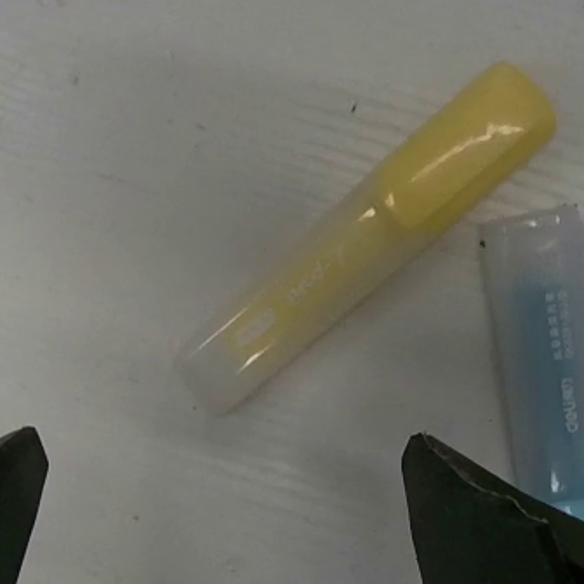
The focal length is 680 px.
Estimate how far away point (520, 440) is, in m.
0.181
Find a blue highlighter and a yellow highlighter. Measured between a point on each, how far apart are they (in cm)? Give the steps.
Blue highlighter: pixel (534, 254), depth ≈ 17.2 cm
Yellow highlighter: pixel (499, 120), depth ≈ 15.9 cm
Difference across the image ≈ 3.2 cm
Depth difference = 17.2 − 15.9 = 1.3 cm
Straight-line distance = √(difference across the image² + depth difference²) = √(3.2² + 1.3²) = 3.5 cm
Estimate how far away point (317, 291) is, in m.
0.180
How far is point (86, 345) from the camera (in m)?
0.213
